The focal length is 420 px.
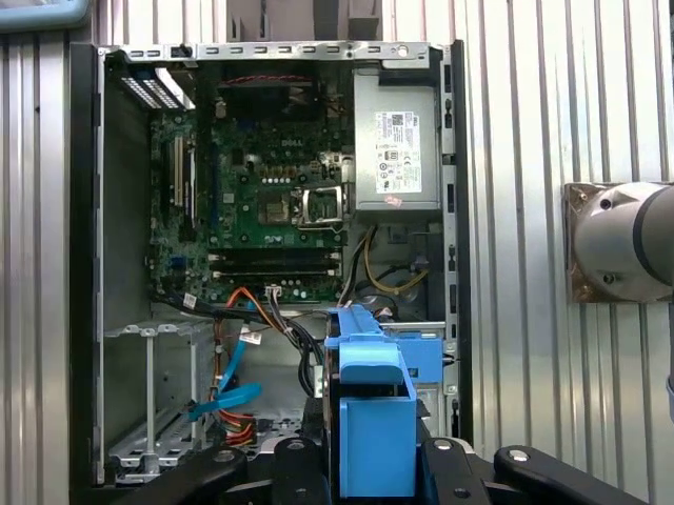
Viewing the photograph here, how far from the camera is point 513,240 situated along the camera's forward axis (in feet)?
1.812

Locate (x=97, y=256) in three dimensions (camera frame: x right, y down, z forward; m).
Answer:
(-0.215, -0.001, 0.375)

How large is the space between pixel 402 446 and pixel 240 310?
38.8cm

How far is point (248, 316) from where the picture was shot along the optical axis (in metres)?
0.471

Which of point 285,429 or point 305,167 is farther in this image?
point 305,167

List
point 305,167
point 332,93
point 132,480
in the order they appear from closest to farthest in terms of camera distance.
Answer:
point 132,480, point 332,93, point 305,167

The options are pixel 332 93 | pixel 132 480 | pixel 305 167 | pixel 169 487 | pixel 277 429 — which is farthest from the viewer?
pixel 305 167

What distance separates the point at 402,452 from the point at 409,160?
319mm

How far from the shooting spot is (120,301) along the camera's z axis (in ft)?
1.397

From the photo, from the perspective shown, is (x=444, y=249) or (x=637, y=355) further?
(x=637, y=355)

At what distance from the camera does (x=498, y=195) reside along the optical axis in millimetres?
554

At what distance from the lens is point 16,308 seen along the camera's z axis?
0.541m

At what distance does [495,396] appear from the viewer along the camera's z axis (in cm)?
54.8

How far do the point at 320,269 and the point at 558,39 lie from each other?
1.478 ft

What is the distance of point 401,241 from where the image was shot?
539mm

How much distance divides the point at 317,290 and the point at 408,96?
253 mm

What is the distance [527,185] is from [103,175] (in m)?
0.501

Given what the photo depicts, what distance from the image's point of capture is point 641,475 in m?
0.545

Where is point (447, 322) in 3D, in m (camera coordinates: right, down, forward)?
(0.102, 0.059, 0.378)

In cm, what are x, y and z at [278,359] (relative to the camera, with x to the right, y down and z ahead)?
(-7.3, 13.2, 54.2)

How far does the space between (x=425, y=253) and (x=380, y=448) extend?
0.983ft

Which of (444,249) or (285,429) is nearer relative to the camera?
(444,249)

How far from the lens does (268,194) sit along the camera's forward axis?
1.739 ft
